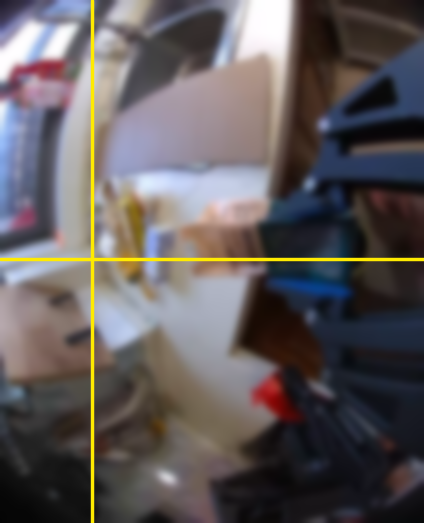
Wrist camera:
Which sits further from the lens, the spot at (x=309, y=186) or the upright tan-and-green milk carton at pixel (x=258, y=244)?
the upright tan-and-green milk carton at pixel (x=258, y=244)

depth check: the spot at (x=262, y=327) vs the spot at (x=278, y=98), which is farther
the spot at (x=262, y=327)

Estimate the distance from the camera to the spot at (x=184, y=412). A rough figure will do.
approximately 0.60 metres

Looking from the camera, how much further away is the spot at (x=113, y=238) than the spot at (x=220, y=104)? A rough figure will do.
approximately 0.24 metres

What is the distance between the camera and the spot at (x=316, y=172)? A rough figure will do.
approximately 0.07 metres

